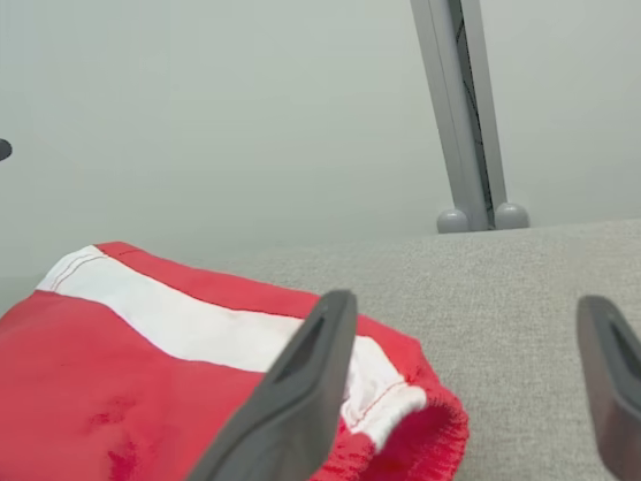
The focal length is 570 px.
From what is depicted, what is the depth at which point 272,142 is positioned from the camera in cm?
70.3

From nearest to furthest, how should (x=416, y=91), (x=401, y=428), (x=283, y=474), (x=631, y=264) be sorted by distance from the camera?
(x=283, y=474) → (x=401, y=428) → (x=631, y=264) → (x=416, y=91)

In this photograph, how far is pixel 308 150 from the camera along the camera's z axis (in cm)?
69.2

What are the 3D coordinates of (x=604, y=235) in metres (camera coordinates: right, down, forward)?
(0.168, -0.005, 0.310)

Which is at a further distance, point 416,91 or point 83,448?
point 416,91

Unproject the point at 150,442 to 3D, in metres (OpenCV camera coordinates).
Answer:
(-0.065, 0.079, 0.238)

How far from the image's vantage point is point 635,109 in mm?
527

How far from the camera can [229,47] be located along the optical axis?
0.665 meters

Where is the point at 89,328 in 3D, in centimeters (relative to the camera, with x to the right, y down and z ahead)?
(-11.8, 4.7, 33.4)

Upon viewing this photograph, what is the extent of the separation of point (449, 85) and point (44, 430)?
485 mm

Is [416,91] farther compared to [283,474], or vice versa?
[416,91]

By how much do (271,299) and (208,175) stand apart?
1.543 ft

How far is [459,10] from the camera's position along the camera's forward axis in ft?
1.846

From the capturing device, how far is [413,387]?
16.1 centimetres

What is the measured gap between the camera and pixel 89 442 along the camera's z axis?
0.238 m

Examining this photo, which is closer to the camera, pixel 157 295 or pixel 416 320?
pixel 416 320

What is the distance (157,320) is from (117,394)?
62 millimetres

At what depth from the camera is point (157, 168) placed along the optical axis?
78.5 centimetres

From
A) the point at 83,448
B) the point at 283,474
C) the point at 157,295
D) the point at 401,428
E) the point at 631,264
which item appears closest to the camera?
the point at 283,474

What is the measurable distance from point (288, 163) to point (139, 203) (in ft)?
0.753

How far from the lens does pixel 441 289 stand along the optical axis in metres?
0.299

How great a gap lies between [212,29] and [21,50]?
252 millimetres

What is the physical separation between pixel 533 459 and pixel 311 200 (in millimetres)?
565
